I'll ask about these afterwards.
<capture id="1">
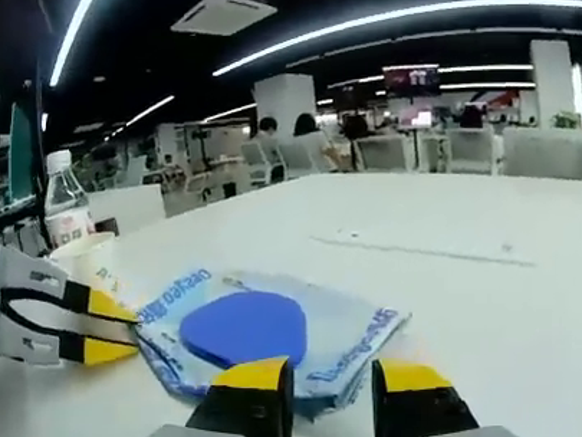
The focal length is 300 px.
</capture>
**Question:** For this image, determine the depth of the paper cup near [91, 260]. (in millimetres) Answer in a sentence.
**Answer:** In this image, the depth of the paper cup near [91, 260] is roughly 220 millimetres.

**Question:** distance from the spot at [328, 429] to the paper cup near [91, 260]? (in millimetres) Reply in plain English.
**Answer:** Straight-line distance, the spot at [328, 429] to the paper cup near [91, 260]: 222 millimetres.

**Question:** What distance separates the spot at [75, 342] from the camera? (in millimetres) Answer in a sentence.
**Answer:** In this image, the depth of the spot at [75, 342] is roughly 184 millimetres.

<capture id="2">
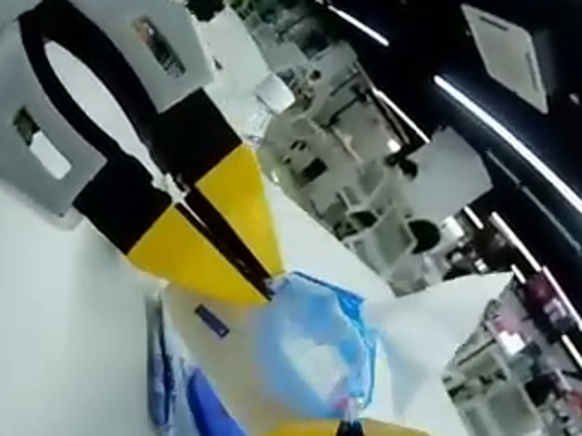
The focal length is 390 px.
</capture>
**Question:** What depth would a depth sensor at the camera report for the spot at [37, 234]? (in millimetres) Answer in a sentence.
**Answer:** As far as I can tell, the spot at [37, 234] is 239 millimetres from the camera.

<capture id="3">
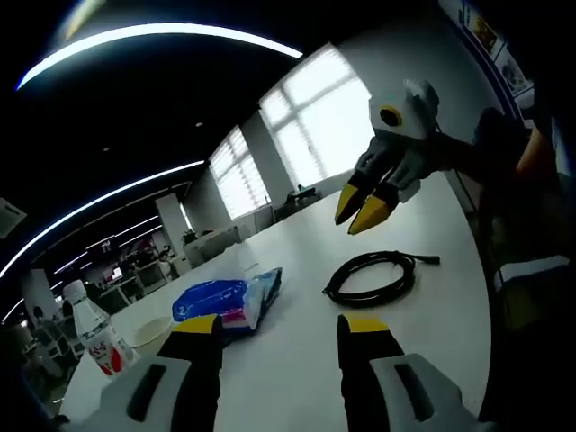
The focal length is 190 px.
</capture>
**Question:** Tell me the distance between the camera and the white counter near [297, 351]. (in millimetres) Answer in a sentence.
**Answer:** The estimated depth of the white counter near [297, 351] from the camera is 181 millimetres.

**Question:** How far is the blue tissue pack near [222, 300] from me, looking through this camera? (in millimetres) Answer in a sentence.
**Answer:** The blue tissue pack near [222, 300] lies at roughly 250 millimetres from the camera.

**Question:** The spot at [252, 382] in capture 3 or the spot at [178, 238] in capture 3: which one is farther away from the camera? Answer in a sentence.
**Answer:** When the spot at [252, 382] in capture 3 and the spot at [178, 238] in capture 3 are compared by camera distance, the farther is the spot at [178, 238] in capture 3.

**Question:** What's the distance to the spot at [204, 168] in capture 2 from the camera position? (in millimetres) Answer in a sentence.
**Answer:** Along the camera's viewing axis, the spot at [204, 168] in capture 2 is 131 millimetres out.

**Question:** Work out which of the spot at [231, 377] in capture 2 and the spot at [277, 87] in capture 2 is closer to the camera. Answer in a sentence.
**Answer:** Of the spot at [231, 377] in capture 2 and the spot at [277, 87] in capture 2, the shallower in depth is the spot at [231, 377] in capture 2.

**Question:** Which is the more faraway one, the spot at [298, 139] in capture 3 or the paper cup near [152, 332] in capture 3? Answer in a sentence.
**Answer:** Of the spot at [298, 139] in capture 3 and the paper cup near [152, 332] in capture 3, the camera is farther from the spot at [298, 139] in capture 3.

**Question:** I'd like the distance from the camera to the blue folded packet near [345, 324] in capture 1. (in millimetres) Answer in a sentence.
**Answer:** The estimated depth of the blue folded packet near [345, 324] in capture 1 from the camera is 198 millimetres.

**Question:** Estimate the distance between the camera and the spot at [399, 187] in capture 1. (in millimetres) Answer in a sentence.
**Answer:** The distance from the camera to the spot at [399, 187] in capture 1 is 712 millimetres.

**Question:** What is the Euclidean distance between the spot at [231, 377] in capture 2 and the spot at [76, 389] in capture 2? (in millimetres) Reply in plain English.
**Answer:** Straight-line distance, the spot at [231, 377] in capture 2 to the spot at [76, 389] in capture 2: 125 millimetres.

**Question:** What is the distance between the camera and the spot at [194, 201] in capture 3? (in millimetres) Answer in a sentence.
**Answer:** The depth of the spot at [194, 201] in capture 3 is 5367 millimetres.

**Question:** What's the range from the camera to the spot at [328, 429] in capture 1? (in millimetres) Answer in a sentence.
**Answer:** The estimated depth of the spot at [328, 429] in capture 1 from the camera is 132 millimetres.

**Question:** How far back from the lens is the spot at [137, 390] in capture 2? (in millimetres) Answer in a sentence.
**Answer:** The spot at [137, 390] in capture 2 sits 227 millimetres from the camera.

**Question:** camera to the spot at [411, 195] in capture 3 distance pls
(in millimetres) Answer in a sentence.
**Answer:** The distance between the lens and the spot at [411, 195] in capture 3 is 179 millimetres.

